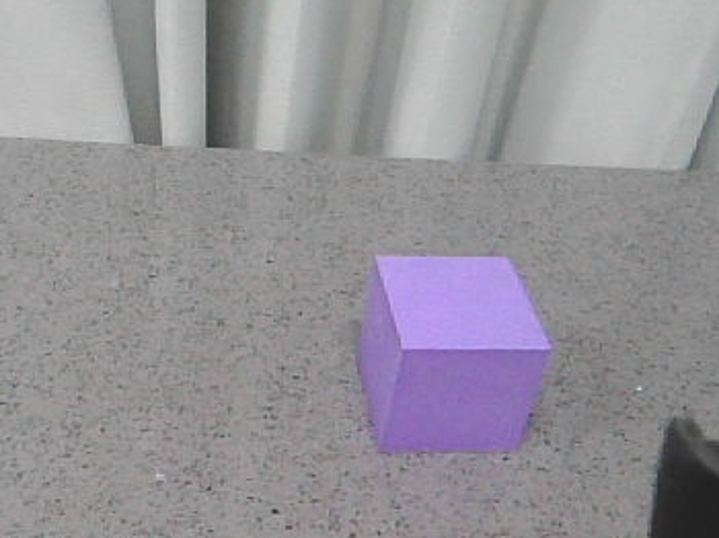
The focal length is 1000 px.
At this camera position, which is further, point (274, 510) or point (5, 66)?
point (5, 66)

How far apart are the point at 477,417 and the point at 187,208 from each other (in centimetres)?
21.3

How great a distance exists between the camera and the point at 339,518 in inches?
15.55

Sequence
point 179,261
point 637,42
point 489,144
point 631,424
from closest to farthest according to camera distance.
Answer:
point 631,424, point 179,261, point 637,42, point 489,144

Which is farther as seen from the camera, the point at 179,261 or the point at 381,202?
the point at 381,202

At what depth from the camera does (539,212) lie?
1.947 ft

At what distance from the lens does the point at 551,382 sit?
0.48 metres

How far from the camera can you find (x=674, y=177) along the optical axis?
646mm

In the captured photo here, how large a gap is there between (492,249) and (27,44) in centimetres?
28.0

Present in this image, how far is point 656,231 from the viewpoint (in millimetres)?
594

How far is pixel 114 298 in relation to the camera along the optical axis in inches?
18.87

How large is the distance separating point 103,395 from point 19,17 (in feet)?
0.77

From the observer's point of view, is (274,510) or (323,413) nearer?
(274,510)

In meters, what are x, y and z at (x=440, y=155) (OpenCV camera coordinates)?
(0.050, -0.071, 0.632)

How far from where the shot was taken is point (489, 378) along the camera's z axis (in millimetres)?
407

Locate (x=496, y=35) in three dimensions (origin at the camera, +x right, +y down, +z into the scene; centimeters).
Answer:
(8.0, -13.8, 60.5)

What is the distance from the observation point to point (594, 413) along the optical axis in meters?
0.47

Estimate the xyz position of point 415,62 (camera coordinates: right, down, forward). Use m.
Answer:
(0.033, -0.123, 0.604)

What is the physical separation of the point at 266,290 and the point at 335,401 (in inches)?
3.23

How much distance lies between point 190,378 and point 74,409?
53mm

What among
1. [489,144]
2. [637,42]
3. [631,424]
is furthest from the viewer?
[489,144]

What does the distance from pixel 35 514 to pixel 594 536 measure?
8.56 inches

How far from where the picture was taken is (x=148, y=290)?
489 millimetres
